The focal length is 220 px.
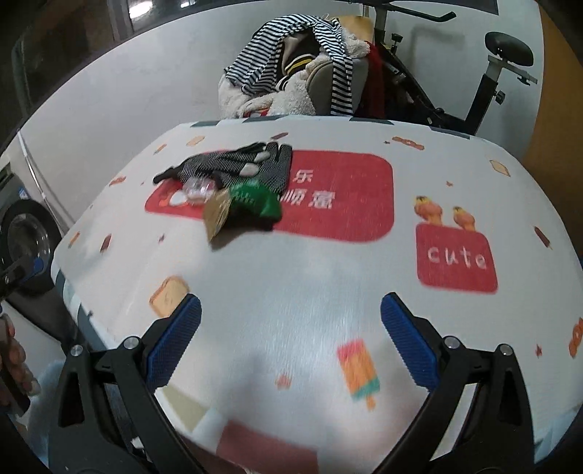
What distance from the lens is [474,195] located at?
224 mm

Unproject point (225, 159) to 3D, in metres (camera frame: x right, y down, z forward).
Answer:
(-0.100, -0.113, 0.318)

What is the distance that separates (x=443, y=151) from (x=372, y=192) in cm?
19.7

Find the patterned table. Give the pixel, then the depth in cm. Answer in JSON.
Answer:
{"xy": [328, 277], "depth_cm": 18.7}

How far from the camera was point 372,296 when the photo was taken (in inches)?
6.60

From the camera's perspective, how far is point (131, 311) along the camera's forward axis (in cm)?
18.8

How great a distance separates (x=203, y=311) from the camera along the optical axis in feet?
0.595

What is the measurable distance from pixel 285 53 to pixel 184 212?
26.97 inches

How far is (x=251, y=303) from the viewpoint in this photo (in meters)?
0.181

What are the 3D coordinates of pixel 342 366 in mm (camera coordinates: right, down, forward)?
(35, 94, 135)

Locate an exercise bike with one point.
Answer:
[481,100]

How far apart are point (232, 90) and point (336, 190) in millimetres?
813

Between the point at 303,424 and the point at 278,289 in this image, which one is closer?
the point at 303,424

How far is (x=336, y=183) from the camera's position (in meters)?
0.273

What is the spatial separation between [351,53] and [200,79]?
70.9 cm

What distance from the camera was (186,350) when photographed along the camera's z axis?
15.7 cm

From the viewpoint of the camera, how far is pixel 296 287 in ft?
0.609

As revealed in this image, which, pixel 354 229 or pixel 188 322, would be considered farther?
pixel 354 229

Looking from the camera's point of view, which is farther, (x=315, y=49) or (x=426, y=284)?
(x=315, y=49)

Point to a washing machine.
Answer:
(22, 241)

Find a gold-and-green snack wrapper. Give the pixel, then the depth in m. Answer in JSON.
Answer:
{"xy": [241, 206], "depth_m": 0.227}
